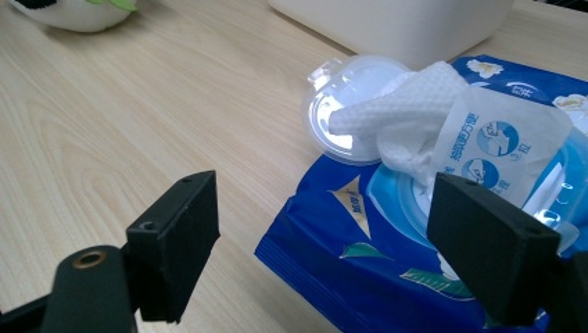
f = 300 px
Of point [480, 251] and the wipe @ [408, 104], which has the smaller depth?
point [480, 251]

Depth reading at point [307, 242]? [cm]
12.8

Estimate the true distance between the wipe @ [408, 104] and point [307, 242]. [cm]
7.6

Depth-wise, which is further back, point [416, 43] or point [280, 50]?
point [280, 50]

